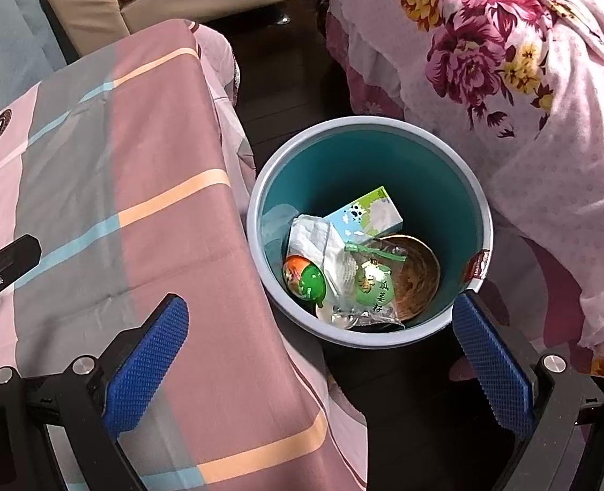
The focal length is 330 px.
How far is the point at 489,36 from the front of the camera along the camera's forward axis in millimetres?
245

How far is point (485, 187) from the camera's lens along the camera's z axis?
311 mm

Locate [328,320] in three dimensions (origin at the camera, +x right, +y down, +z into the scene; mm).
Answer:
(30, 88, 380)

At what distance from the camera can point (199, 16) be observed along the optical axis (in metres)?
0.936

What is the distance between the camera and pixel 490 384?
7.6 centimetres

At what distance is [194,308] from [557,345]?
331mm

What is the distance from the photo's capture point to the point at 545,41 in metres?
0.210

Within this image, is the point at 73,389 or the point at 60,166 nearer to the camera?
the point at 73,389

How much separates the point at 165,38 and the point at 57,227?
0.288 meters

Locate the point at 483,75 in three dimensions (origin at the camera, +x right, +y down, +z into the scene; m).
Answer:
(0.188, -0.172, 0.272)

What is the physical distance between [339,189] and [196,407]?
12.21 inches

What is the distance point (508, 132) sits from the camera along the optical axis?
273 mm

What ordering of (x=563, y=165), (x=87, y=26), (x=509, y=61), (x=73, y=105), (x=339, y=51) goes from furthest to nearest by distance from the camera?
1. (x=87, y=26)
2. (x=339, y=51)
3. (x=73, y=105)
4. (x=509, y=61)
5. (x=563, y=165)

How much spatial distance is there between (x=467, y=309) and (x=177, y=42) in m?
0.439

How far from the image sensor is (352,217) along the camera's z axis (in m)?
0.378

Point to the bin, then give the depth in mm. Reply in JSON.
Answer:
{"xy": [478, 202], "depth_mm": 290}

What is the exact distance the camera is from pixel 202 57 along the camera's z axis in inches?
15.45

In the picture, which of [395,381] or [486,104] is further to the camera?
[395,381]
